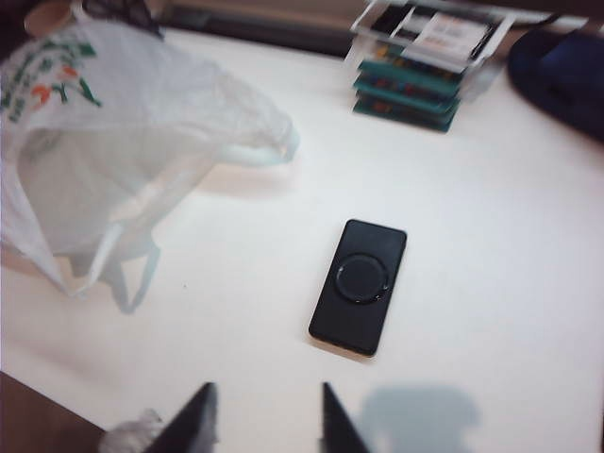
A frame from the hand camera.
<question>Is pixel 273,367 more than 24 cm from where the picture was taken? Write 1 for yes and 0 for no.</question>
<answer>1</answer>
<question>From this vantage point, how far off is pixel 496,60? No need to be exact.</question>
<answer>Pixel 496,60 is at a depth of 60 cm.</answer>
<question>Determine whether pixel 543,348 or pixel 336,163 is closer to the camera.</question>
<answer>Measured from the camera, the closer of pixel 543,348 and pixel 336,163 is pixel 543,348.</answer>
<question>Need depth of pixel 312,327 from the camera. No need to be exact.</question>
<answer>The distance between the lens and pixel 312,327 is 43 cm.</answer>
